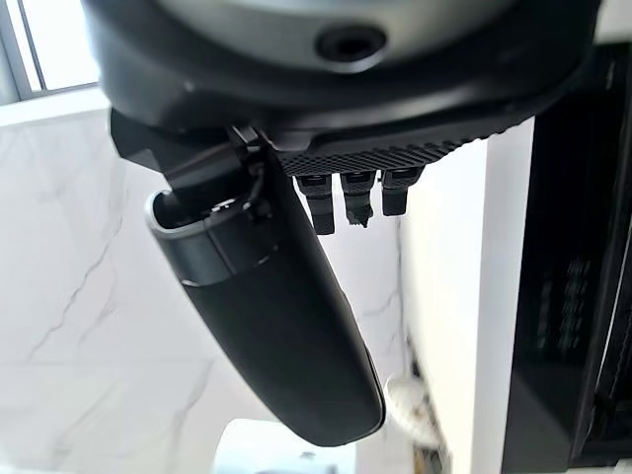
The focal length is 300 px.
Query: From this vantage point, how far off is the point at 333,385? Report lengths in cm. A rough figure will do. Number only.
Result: 9
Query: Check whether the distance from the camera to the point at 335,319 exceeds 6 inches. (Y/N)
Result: N
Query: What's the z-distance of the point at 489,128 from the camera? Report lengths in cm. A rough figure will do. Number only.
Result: 6
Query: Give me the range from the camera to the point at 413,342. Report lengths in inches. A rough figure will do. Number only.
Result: 29
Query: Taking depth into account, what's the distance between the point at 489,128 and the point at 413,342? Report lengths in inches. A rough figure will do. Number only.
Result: 30
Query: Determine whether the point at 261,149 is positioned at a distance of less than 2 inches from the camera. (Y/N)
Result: N
